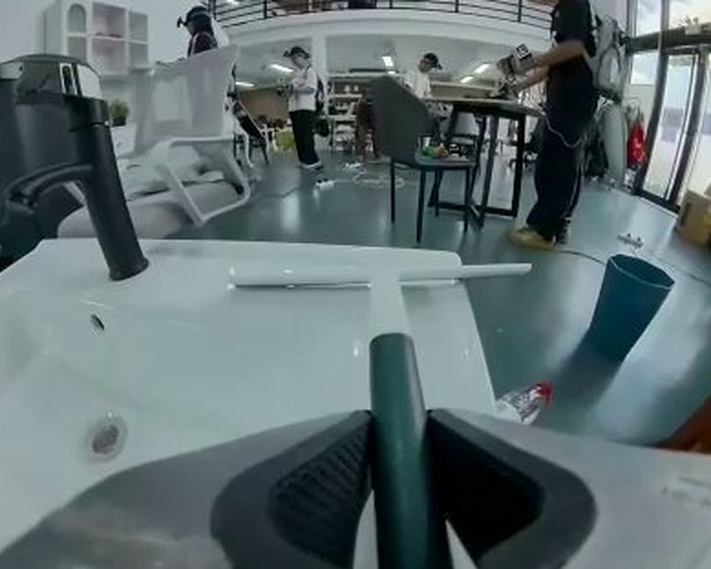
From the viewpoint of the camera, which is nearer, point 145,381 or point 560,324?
point 145,381

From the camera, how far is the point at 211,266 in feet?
0.869

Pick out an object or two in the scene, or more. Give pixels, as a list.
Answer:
- blade (382,277)
- dark green handle (393,419)

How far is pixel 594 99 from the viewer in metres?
0.835

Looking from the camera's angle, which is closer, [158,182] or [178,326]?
[178,326]

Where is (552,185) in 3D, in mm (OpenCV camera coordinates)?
(1002, -505, 1145)

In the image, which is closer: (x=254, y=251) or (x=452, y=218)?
(x=254, y=251)

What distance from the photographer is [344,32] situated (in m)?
3.958

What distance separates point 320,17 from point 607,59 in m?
5.345

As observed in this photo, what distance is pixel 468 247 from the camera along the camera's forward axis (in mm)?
1326

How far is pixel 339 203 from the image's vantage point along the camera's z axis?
2.006m

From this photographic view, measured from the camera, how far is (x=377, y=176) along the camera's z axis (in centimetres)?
281.9

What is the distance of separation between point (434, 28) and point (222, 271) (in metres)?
5.828

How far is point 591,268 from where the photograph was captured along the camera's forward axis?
112.0cm

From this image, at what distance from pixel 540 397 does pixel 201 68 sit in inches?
54.59

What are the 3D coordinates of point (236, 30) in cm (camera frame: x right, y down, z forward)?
(-256.1, -504.1, 415.7)

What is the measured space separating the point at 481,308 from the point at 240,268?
0.879 meters

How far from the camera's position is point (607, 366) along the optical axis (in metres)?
0.635
